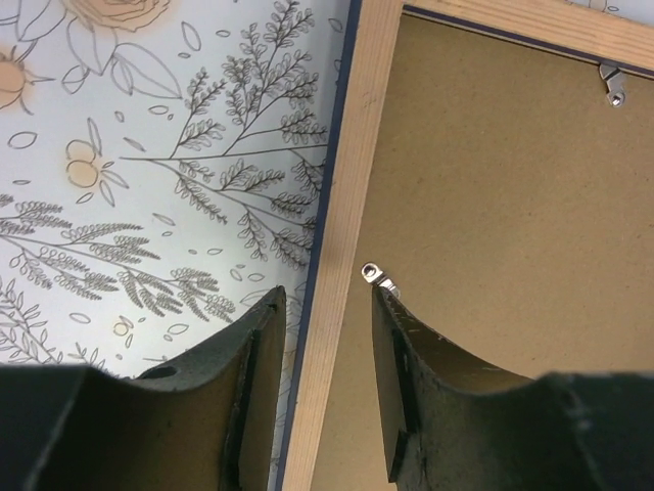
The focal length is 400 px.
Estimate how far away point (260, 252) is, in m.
0.17
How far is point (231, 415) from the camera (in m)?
0.07
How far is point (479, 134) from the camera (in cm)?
17.2
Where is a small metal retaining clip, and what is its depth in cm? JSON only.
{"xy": [611, 76], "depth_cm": 17.2}
